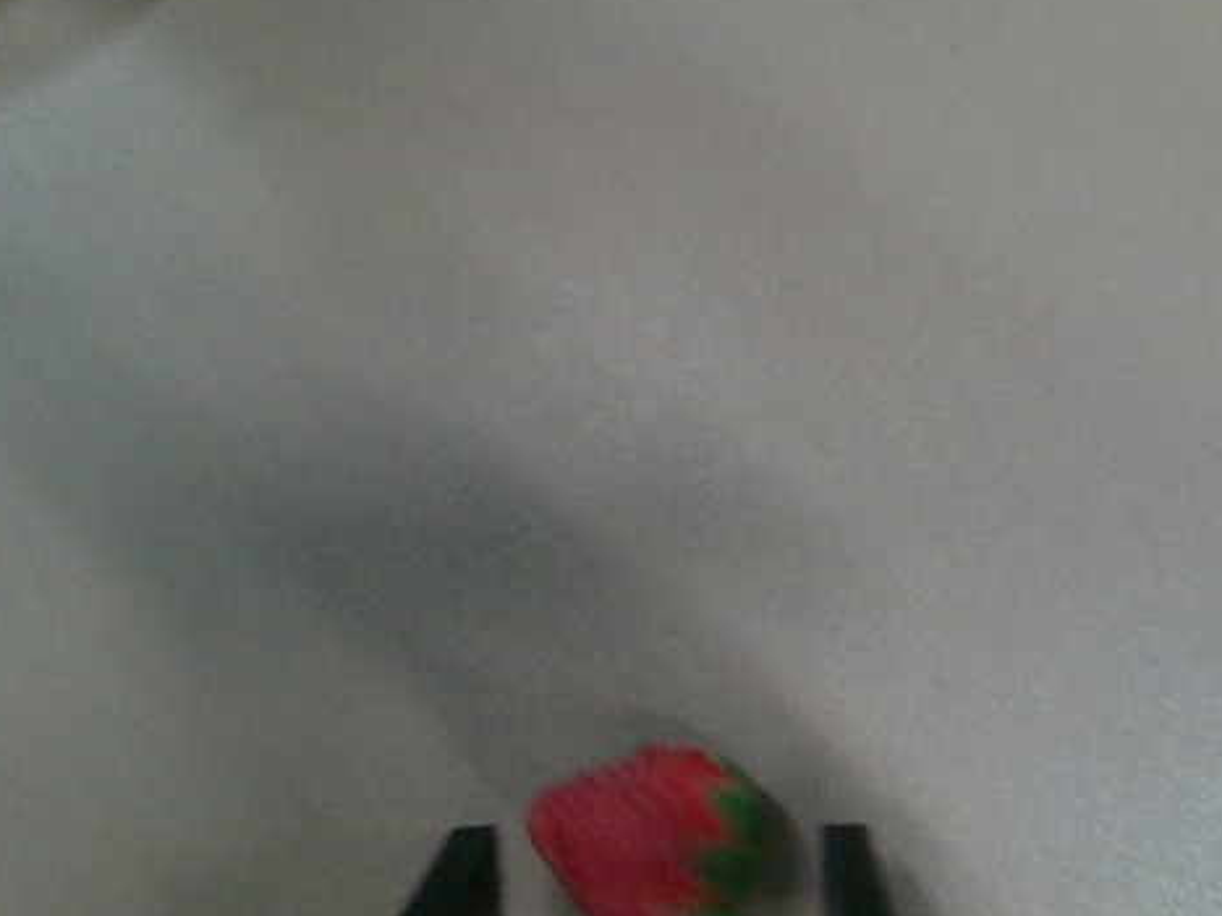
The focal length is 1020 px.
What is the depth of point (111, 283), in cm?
20.6
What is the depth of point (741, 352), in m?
0.18
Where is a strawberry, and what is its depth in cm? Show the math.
Location: (652, 833)
Edge pixels: (566, 887), (764, 810)
Size in pixels = √((764 − 566)² + (887 − 810)²) = 212 px
Physical size ≈ 3.2 cm
Distance from the camera = focal length × physical size ÷ size in pixels = 1020 × 3.2 ÷ 212 = 15.4 cm
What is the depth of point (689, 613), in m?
0.18
